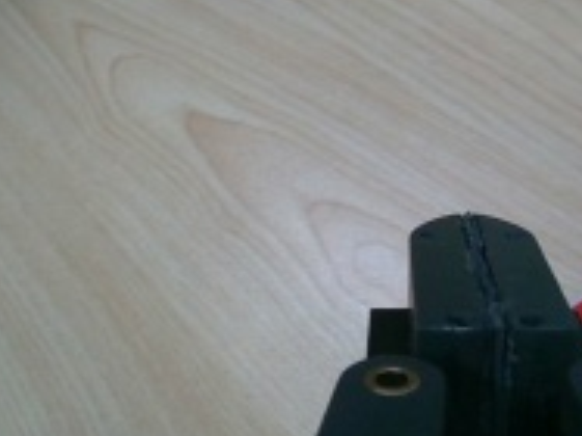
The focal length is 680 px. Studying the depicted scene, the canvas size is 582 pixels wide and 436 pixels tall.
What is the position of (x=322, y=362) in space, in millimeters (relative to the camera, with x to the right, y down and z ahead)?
(8, 34, 158)

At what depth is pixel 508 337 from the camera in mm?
76

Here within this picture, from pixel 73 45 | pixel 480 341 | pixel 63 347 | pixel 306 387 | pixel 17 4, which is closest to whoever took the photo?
pixel 480 341

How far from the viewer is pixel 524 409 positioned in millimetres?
76

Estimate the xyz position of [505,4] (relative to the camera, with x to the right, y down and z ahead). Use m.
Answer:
(0.067, -0.067, 0.205)

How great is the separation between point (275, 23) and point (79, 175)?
79 mm

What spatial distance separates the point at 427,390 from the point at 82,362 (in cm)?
12.8

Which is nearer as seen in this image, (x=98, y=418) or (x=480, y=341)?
(x=480, y=341)

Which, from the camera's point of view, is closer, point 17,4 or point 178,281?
point 178,281

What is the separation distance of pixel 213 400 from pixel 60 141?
0.351ft

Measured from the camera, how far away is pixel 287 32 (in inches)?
8.87

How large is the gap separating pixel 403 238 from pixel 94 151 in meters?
0.10

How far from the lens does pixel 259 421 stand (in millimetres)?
155

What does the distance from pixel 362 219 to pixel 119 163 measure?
0.262ft

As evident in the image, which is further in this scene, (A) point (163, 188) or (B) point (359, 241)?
(A) point (163, 188)

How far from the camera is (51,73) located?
24.7 centimetres

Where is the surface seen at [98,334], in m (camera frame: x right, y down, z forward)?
(-0.048, 0.030, 0.181)

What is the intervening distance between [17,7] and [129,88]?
2.97 inches

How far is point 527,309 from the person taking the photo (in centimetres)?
8.0

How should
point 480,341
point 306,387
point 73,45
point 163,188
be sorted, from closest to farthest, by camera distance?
point 480,341 → point 306,387 → point 163,188 → point 73,45

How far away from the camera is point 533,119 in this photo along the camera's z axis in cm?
17.8

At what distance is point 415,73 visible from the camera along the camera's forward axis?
0.20 metres

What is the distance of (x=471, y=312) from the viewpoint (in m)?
0.08
